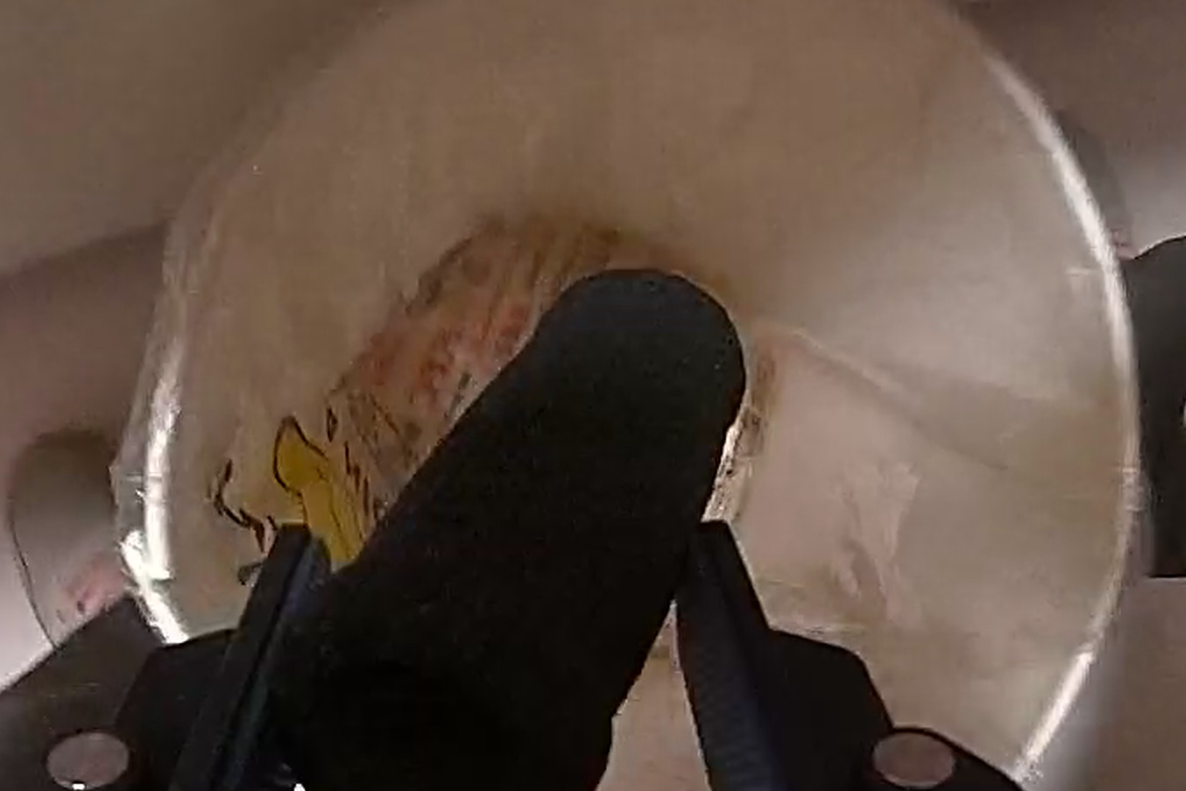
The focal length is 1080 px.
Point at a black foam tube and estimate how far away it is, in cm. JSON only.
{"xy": [457, 682], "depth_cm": 8.4}
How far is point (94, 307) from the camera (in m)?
0.50
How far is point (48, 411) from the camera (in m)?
0.49
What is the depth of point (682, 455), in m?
0.12
